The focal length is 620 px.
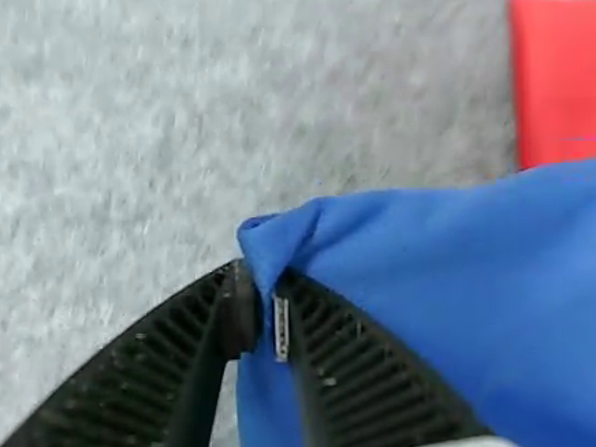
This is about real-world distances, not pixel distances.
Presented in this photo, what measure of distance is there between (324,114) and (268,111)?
0.069ft

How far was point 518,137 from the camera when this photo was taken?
0.783 feet

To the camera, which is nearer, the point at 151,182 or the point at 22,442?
the point at 22,442

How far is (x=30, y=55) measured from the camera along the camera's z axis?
0.21m

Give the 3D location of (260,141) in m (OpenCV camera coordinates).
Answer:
(-0.014, -0.030, 0.223)

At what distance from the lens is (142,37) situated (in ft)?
0.72

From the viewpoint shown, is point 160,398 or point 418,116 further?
point 418,116

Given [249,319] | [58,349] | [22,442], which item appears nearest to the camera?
[22,442]

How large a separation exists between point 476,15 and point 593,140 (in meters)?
0.07

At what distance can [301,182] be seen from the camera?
22.5cm

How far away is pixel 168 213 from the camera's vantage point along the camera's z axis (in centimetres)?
21.6

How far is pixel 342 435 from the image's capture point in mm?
86

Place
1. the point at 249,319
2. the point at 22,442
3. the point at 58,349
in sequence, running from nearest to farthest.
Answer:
1. the point at 22,442
2. the point at 249,319
3. the point at 58,349

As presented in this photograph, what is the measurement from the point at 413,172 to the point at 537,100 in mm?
52

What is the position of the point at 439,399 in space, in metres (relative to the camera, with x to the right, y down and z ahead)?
(0.020, 0.025, 0.090)

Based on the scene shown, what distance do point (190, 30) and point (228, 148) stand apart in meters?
0.05

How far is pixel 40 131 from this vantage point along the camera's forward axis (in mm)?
210

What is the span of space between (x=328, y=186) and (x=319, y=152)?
1.3 centimetres

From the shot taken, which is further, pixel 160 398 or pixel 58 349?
pixel 58 349

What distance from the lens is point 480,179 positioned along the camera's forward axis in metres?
0.24

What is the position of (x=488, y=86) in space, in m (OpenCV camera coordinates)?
(0.075, -0.054, 0.243)

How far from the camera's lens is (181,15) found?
0.22 m

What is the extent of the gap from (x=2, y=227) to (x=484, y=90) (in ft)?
0.60
